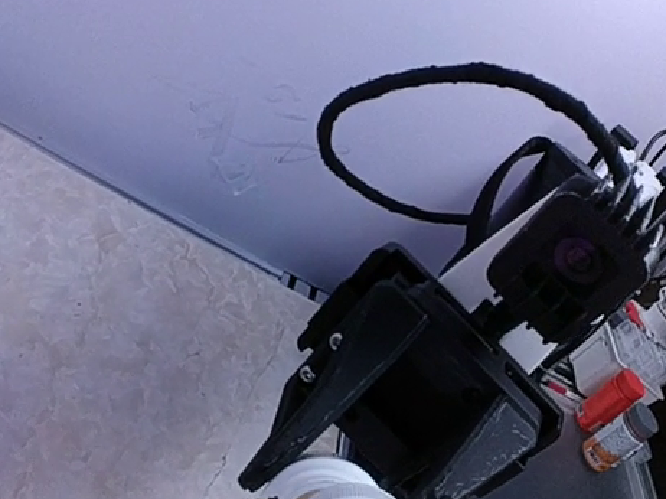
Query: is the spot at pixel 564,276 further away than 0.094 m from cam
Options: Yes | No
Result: Yes
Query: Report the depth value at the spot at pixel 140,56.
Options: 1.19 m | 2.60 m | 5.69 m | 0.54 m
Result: 0.54 m
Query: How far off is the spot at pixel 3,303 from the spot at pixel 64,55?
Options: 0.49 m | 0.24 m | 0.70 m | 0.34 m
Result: 0.34 m
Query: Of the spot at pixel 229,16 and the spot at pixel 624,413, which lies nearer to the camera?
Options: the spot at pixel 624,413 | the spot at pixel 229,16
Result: the spot at pixel 229,16
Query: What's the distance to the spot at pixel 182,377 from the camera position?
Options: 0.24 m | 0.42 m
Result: 0.42 m
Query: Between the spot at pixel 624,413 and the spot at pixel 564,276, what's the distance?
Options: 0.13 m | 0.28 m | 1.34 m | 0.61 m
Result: 0.61 m
